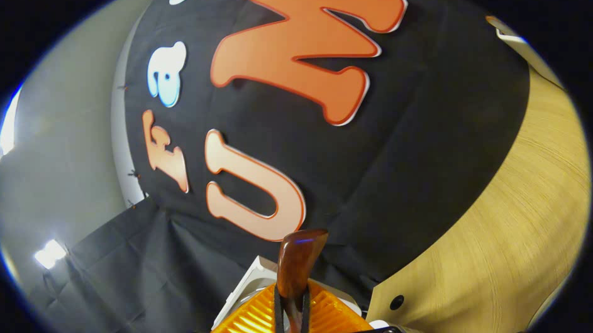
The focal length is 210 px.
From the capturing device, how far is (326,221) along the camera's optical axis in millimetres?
455

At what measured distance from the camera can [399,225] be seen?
1.315ft

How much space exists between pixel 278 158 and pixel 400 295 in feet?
1.750

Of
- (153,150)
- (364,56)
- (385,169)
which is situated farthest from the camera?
(153,150)

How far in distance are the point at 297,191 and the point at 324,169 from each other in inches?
3.31

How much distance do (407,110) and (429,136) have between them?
70 mm

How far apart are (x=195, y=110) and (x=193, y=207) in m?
0.400

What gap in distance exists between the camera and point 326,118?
0.360m

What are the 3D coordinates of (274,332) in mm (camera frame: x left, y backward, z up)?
(9, -62, -86)

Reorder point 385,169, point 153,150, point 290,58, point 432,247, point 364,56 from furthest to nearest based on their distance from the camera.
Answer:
point 153,150, point 432,247, point 385,169, point 290,58, point 364,56

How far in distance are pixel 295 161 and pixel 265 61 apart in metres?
0.240

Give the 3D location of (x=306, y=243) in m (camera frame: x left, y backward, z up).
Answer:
(-0.005, -0.096, -0.044)

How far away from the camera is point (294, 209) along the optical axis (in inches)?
18.25

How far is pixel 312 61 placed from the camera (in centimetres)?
31.7

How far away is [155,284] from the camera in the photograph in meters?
0.538

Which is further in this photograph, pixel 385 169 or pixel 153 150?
pixel 153 150

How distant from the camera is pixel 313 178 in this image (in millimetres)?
416

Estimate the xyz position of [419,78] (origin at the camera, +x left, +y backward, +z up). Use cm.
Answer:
(-21.6, -27.7, 18.7)

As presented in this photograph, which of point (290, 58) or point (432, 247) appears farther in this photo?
point (432, 247)

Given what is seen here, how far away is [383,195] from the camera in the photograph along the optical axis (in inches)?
15.30

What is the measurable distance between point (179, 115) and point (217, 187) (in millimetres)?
261

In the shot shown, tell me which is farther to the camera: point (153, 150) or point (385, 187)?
point (153, 150)

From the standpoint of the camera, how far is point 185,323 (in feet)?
1.434
